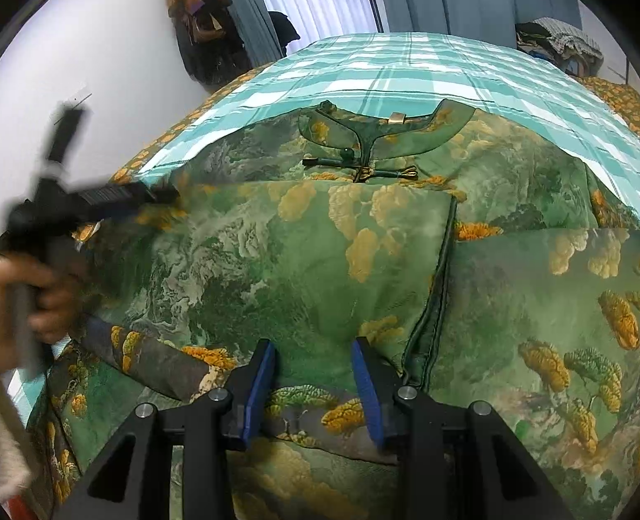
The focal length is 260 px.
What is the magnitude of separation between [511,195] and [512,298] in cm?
6.8

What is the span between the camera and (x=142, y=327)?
12.8 centimetres

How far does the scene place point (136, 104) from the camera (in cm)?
123.2

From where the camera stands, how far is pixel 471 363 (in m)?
0.077

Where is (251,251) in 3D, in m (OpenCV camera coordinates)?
(-0.036, -0.005, 0.129)

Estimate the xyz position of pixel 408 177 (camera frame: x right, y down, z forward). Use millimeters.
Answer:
(56, -53, 151)

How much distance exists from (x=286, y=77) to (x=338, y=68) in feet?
0.409

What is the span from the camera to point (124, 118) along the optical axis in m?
1.184

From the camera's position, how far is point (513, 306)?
0.268 feet

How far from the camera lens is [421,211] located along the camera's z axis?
10.4cm

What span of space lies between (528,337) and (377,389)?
0.065 metres

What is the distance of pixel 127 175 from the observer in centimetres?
39.3

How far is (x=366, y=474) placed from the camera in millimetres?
62

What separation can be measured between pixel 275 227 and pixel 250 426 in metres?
0.093

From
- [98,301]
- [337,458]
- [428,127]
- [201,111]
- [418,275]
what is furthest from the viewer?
[201,111]

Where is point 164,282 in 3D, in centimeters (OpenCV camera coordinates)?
(-10.0, 1.3, 14.1)

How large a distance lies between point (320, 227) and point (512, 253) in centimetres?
9.4

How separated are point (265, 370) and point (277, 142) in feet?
0.616

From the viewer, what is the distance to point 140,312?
5.34 inches

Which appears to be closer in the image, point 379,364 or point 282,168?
point 379,364

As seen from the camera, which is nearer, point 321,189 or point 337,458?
point 337,458

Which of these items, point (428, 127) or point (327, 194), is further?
point (428, 127)

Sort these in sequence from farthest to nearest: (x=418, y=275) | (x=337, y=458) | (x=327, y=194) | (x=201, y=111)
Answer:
(x=201, y=111) > (x=327, y=194) > (x=418, y=275) > (x=337, y=458)
